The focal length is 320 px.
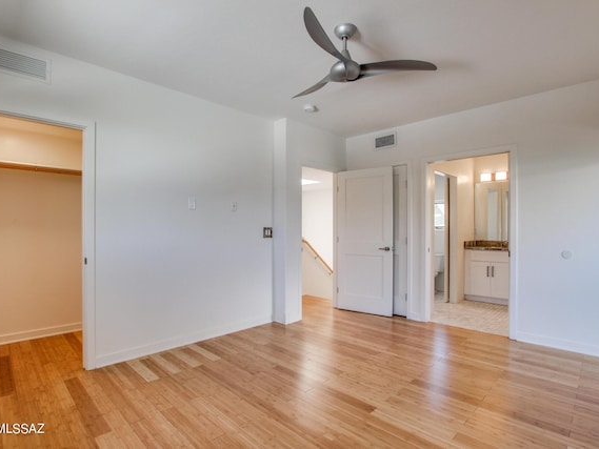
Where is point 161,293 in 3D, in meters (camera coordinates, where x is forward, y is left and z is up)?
(3.16, 1.37, -0.69)

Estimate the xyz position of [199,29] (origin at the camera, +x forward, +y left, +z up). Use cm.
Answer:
(227, 71, 138)

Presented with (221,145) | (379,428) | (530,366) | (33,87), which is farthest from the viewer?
(221,145)

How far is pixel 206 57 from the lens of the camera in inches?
104

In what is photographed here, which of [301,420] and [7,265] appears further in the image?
[7,265]

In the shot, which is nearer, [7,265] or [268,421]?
[268,421]

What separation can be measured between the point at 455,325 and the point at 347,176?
2.45m

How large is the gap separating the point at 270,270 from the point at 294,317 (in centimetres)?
68

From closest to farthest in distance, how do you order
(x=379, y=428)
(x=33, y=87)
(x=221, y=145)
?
(x=379, y=428), (x=33, y=87), (x=221, y=145)

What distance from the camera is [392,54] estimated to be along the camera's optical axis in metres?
2.59

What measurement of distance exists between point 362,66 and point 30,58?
2524mm

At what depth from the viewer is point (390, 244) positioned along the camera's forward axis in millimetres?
4448

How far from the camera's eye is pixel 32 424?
1.96 meters

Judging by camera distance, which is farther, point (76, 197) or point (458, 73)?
point (76, 197)

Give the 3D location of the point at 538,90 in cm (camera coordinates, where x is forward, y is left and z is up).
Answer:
(337, -243, 136)

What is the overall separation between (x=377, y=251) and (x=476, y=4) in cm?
305

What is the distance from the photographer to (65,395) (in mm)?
2298

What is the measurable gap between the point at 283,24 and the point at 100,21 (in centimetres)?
124

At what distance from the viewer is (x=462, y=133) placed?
13.0 ft

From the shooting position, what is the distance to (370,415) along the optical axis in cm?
212

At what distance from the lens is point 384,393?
2.41m

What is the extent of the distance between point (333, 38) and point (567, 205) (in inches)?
113

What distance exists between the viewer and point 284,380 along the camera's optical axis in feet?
8.54
